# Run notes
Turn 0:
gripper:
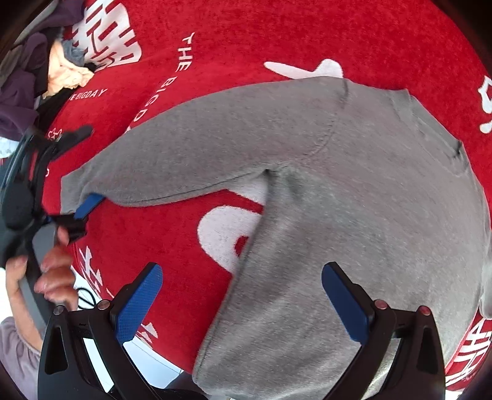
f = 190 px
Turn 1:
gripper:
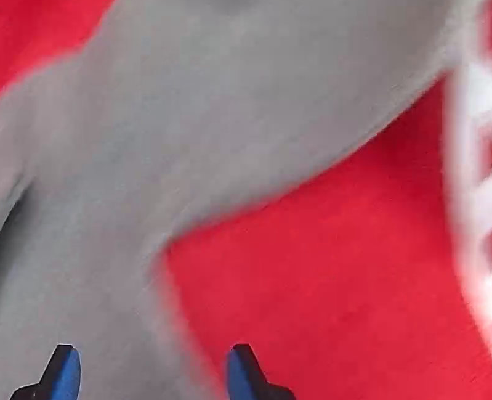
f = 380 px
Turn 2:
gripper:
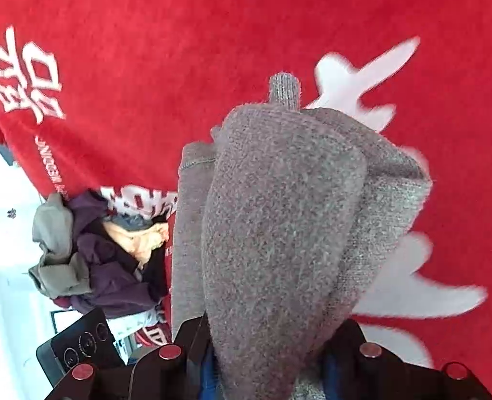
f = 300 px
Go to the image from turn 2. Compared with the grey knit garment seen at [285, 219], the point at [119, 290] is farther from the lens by 34.8 inches.
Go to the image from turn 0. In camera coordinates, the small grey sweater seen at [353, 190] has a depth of 6.0 inches.
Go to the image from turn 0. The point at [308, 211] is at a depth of 6.1 inches.
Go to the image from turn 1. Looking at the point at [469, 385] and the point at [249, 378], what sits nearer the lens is the point at [249, 378].
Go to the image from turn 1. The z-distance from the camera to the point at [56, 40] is 9.8 inches.
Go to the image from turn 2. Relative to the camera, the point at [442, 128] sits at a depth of 6.3 inches.
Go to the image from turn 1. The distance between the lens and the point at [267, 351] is 6.9 inches.
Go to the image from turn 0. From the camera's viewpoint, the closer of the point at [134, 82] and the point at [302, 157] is the point at [302, 157].
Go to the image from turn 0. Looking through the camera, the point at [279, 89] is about 8.0 inches away.
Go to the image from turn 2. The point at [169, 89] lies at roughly 14.1 inches from the camera.
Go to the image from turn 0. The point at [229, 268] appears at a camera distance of 6.2 inches.
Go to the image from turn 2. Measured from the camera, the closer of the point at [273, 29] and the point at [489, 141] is the point at [489, 141].
